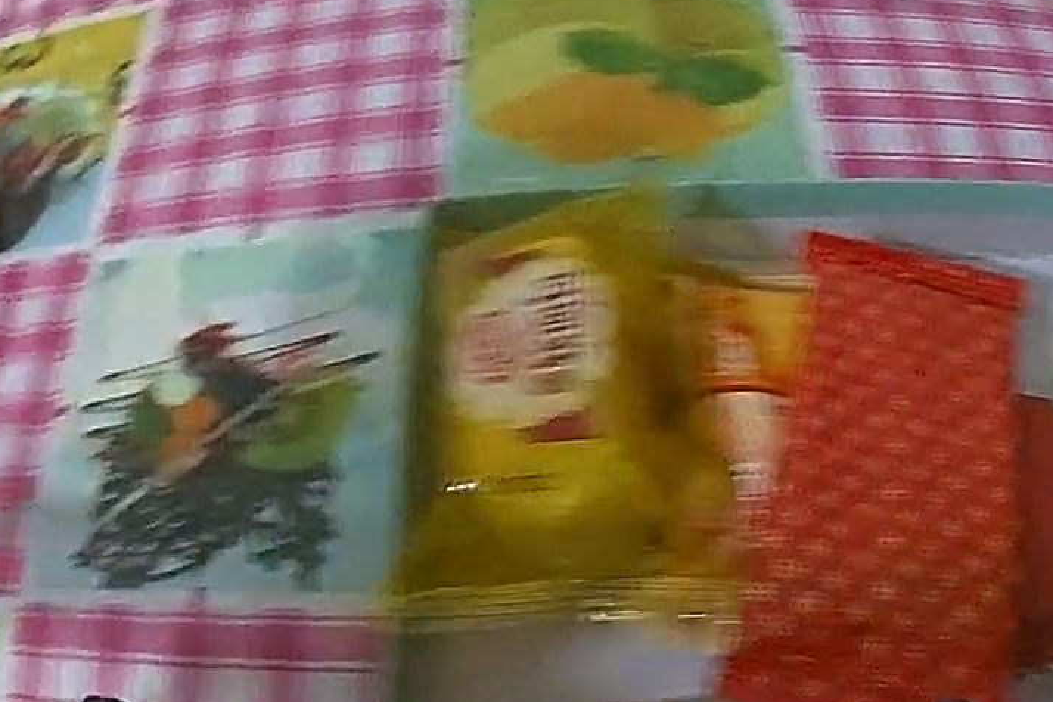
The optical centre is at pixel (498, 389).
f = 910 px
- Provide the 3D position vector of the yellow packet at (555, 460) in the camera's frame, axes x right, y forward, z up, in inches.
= (0.3, 6.7, -0.2)
